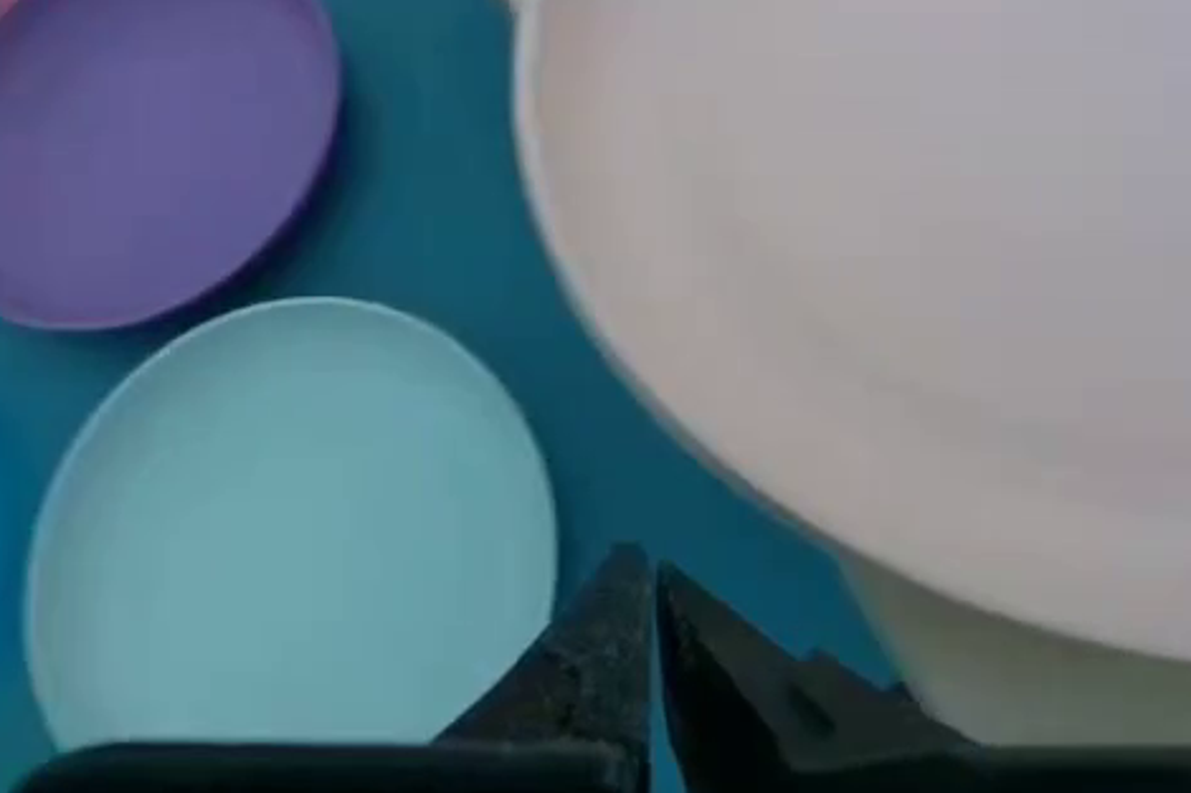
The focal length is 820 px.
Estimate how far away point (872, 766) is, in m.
0.045
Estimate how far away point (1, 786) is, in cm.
31.0
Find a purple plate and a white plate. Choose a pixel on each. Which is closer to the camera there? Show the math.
Purple plate: pixel (130, 135), depth ≈ 36.9 cm
White plate: pixel (292, 551), depth ≈ 31.2 cm
Compare the depths: 31.2 < 36.9
Closer: white plate
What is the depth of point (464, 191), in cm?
34.6
